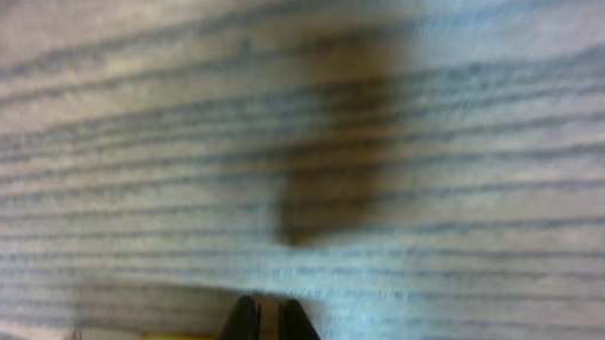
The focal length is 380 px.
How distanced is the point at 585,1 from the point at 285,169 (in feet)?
0.262

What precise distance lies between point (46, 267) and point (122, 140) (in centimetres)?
6.0

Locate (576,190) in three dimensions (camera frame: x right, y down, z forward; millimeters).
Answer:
(69, 5, 99)

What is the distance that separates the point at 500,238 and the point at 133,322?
123mm

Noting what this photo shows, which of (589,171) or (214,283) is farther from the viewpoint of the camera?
(214,283)

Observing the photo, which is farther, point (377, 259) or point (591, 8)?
point (377, 259)

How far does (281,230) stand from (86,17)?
0.271 ft

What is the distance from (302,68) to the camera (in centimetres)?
9.9

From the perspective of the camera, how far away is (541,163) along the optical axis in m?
0.098

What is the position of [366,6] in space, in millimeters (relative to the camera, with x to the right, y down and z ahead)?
(15, -40, 93)

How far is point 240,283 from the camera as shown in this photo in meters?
0.119

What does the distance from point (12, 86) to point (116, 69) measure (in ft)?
0.121

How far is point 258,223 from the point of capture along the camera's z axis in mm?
113

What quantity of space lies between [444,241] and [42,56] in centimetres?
12.9

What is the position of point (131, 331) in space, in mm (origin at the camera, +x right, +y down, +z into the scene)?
(-62, 59, 131)

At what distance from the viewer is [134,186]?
0.115 metres

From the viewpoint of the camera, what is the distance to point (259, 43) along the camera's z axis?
9.9 cm

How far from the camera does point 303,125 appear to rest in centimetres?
10.3

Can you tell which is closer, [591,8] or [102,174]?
[591,8]

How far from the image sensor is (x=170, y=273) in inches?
4.80

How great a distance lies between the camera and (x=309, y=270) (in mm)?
115
